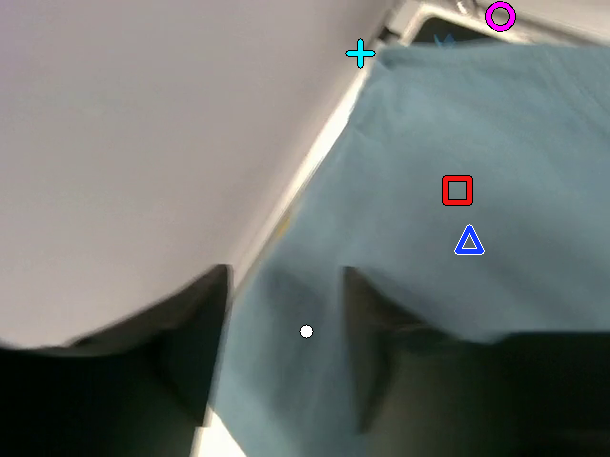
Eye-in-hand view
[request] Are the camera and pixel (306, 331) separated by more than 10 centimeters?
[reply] yes
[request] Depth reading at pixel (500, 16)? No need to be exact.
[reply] 18 centimeters
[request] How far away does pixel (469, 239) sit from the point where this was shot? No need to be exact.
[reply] 17 centimeters
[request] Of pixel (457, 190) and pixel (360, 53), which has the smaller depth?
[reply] pixel (457, 190)
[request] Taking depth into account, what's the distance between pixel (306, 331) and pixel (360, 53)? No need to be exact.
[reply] 16 centimeters
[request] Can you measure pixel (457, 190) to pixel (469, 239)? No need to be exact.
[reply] 2 centimeters
